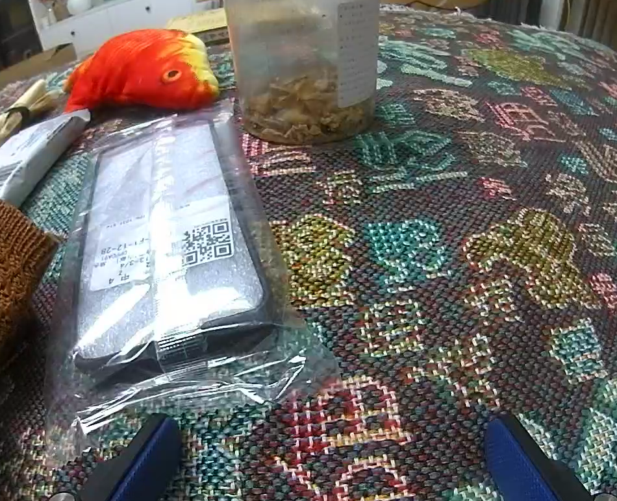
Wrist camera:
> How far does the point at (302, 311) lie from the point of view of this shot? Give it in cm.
approximately 14.2 centimeters
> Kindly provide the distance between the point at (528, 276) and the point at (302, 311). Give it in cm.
approximately 9.1 centimeters
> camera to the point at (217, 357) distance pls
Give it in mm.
approximately 129 millimeters
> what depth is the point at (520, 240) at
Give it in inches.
approximately 6.2 inches
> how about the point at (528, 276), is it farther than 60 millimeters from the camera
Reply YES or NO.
YES
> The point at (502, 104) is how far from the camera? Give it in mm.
approximately 261 millimeters
